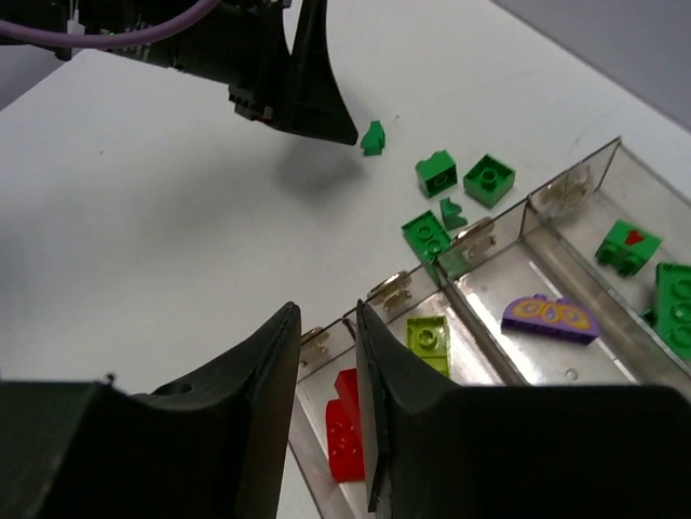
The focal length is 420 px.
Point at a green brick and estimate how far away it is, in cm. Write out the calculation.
Location: (627, 248)
Edge pixels: (615, 268), (640, 228)
Span in the image = √((640 - 615)² + (268 - 228)²) = 47 px
True span ≈ 3.5 cm
Distance from the camera = focal length · true span / span in the image = 420 · 3.5 / 47 = 31.3 cm
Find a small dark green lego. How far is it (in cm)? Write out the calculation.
Location: (490, 178)
Edge pixels: (474, 197), (504, 164)
Span in the image = √((504 - 474)² + (197 - 164)²) = 45 px
True span ≈ 3.7 cm
Distance from the camera = focal length · true span / span in the image = 420 · 3.7 / 45 = 34.5 cm
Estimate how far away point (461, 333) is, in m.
0.345
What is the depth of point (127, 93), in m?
0.609
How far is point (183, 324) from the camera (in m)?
0.430
